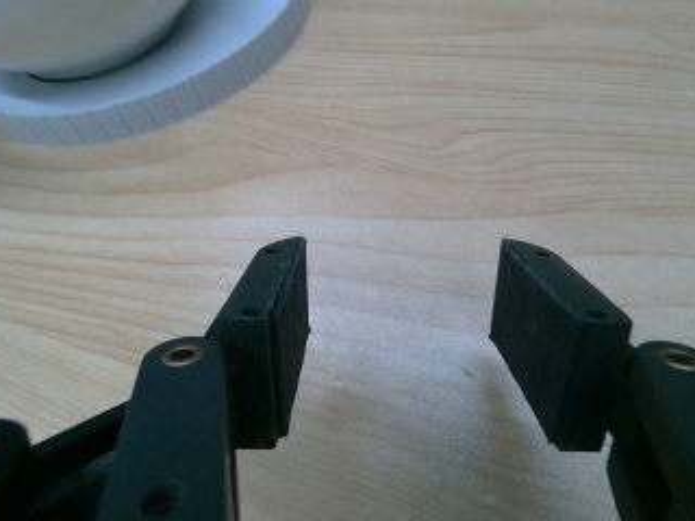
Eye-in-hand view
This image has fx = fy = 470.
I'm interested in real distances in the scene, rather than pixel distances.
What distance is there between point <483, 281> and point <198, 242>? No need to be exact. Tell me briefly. The distance is about 91 mm.
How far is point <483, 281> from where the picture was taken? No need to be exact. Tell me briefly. Around 131 mm.
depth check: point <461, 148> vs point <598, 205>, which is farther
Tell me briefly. Point <461, 148> is farther.
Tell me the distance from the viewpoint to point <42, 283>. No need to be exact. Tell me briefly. Its depth is about 156 mm.
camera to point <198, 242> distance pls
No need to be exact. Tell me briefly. Depth: 156 mm.
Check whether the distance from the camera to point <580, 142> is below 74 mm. No
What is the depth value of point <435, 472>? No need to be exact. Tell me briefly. About 106 mm.
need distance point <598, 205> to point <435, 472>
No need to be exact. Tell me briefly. 92 mm or so.
